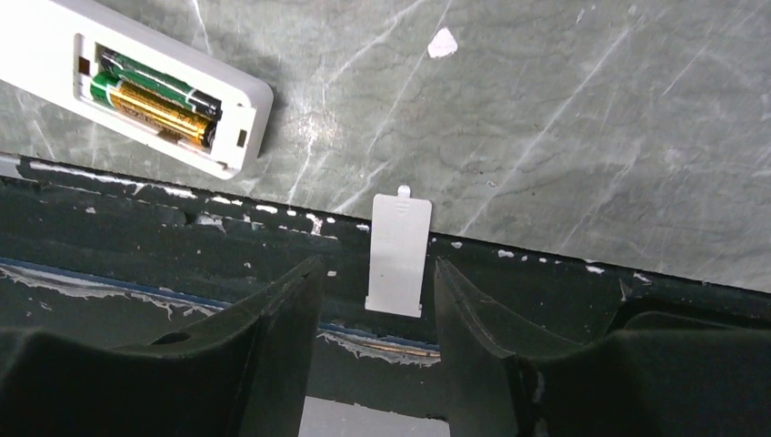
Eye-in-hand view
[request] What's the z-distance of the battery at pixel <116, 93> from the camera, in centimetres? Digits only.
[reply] 14
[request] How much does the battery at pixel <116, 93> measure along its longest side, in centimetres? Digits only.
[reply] 4
